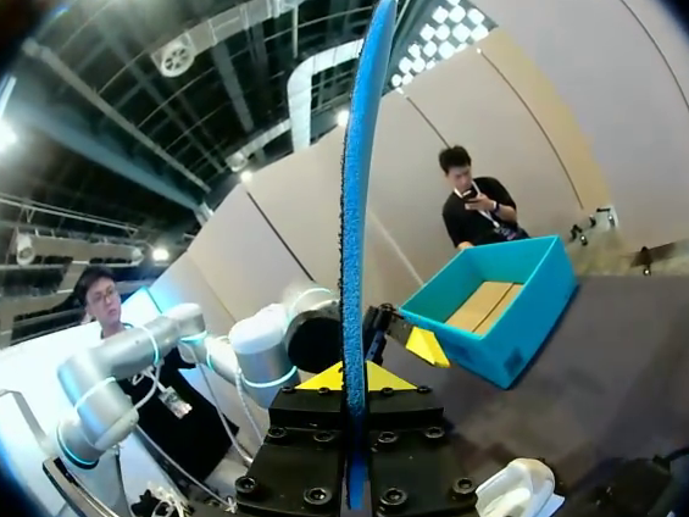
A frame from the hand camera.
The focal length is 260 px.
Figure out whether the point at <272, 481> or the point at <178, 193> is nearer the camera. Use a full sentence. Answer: When the point at <178, 193> and the point at <272, 481> are compared by distance to the camera, the closer is the point at <272, 481>.
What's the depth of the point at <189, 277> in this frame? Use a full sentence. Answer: The point at <189, 277> appears at a camera distance of 1.81 m.
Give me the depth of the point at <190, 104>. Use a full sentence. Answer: The picture puts the point at <190, 104> at a depth of 3.62 m.
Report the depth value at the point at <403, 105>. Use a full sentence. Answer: The distance between the lens and the point at <403, 105> is 1.71 m.
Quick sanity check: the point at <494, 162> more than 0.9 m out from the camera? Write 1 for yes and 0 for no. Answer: 1
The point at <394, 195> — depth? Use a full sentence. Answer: The distance between the lens and the point at <394, 195> is 1.86 m.
